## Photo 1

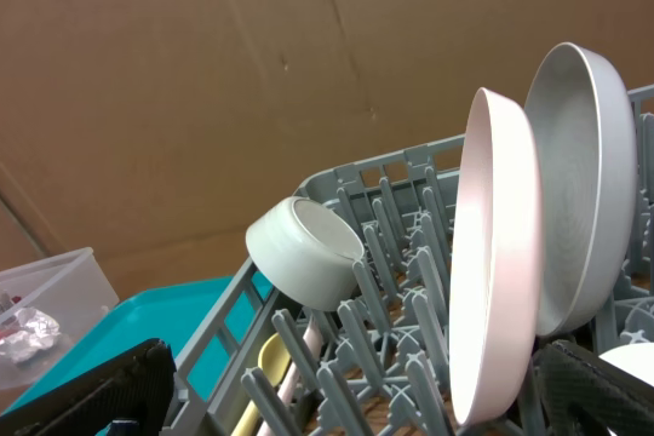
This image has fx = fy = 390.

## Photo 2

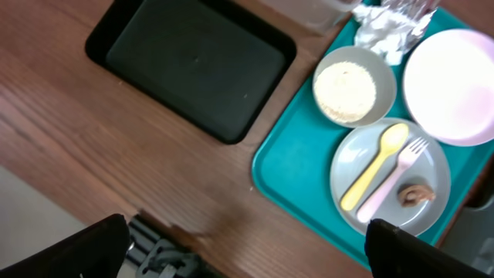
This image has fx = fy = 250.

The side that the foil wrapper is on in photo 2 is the right.
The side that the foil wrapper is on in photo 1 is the left.
